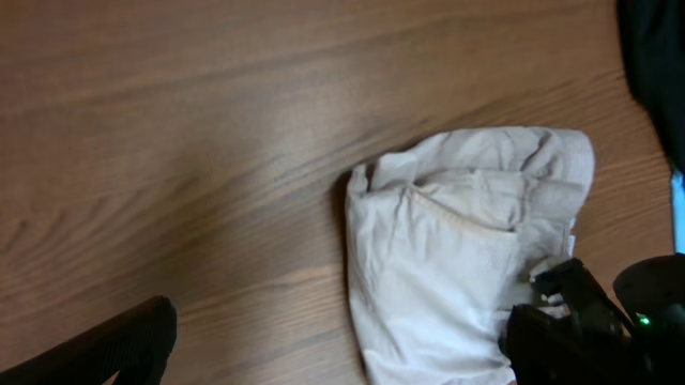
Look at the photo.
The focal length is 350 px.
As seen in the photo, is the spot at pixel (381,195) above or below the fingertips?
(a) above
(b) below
(a)

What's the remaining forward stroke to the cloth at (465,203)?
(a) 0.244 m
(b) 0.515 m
(a)

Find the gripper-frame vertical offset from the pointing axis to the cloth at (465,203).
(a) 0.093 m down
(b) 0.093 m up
(a)

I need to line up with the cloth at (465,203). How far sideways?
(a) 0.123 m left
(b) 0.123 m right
(b)

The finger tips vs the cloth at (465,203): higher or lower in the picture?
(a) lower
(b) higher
(a)

